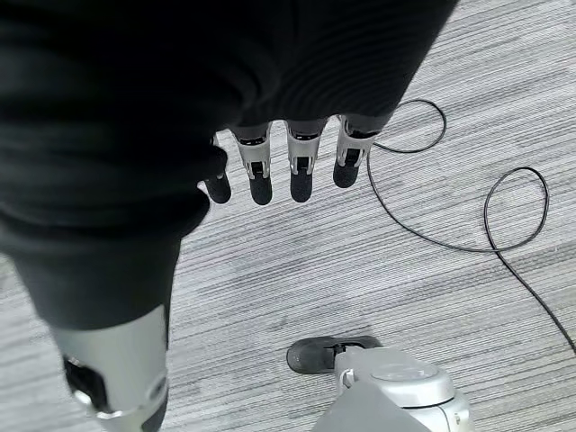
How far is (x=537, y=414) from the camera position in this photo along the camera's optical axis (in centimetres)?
50.2

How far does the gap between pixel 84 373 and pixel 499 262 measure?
26.89 inches

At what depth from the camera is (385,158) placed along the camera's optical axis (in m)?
0.637

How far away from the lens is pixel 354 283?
1.913 feet

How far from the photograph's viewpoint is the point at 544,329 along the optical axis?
519 mm

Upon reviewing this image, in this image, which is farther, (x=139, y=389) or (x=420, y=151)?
(x=420, y=151)

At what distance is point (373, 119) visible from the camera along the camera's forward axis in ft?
0.300

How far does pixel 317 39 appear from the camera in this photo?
2.04 inches

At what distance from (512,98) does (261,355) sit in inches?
30.31

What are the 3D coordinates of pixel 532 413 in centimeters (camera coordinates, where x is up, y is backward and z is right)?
(-32.5, -50.4, 46.5)

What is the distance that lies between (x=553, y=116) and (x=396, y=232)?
41.8 cm

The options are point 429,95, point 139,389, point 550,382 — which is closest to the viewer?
point 139,389

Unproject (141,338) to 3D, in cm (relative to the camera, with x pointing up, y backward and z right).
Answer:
(-2.4, -6.5, -3.0)

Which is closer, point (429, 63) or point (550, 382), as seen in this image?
point (550, 382)

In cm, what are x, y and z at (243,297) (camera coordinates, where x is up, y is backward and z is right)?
(-14.3, -61.5, -6.4)

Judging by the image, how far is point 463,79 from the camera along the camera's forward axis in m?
0.638

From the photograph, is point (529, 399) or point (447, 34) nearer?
point (529, 399)

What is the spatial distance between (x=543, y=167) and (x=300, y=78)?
2.495 feet

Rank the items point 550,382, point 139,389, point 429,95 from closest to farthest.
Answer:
1. point 139,389
2. point 550,382
3. point 429,95

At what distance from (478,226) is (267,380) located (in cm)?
53.4

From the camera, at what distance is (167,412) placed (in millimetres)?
620

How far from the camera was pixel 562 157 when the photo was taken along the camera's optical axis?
0.576 m

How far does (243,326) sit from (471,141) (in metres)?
0.629
